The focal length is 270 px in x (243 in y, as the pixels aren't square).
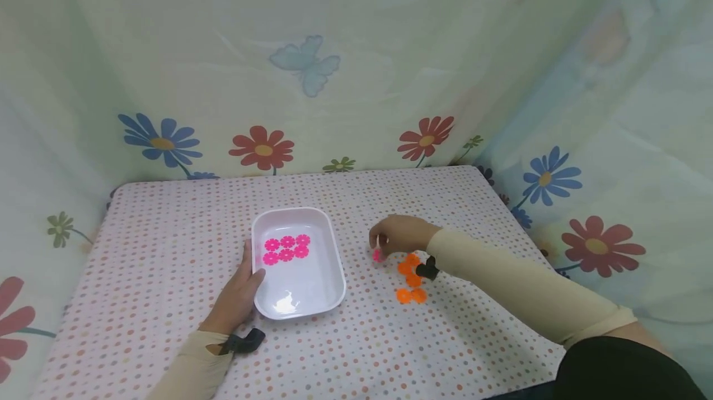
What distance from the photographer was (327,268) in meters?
0.571

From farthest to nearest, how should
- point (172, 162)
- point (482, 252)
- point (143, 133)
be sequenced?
point (172, 162) → point (143, 133) → point (482, 252)

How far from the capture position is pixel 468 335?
52.8cm

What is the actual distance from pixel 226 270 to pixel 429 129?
1.990 feet

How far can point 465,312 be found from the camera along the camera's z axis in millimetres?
558

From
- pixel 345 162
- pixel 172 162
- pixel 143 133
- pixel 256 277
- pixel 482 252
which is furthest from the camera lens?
pixel 345 162

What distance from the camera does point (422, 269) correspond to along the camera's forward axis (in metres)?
0.480

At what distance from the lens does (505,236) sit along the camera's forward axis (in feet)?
2.327

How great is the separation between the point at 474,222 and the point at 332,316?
45.4cm

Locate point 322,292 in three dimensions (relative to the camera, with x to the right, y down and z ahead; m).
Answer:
(-0.068, 0.205, 0.526)

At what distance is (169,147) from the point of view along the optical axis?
558 mm

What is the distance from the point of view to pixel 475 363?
49.8 cm

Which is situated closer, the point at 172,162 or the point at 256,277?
the point at 256,277

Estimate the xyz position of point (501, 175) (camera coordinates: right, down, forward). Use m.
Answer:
(0.457, -0.086, 0.869)

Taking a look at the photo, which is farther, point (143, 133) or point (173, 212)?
point (173, 212)

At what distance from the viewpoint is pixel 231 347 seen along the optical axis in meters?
0.422

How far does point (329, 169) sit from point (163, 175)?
423 mm

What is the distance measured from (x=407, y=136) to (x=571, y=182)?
39.7cm

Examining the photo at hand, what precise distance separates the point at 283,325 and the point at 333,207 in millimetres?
321

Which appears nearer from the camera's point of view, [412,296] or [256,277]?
[256,277]

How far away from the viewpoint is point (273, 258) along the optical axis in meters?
0.563

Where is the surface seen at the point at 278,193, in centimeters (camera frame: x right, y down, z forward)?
(-20.5, -1.9, 68.6)

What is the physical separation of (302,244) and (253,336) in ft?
0.725
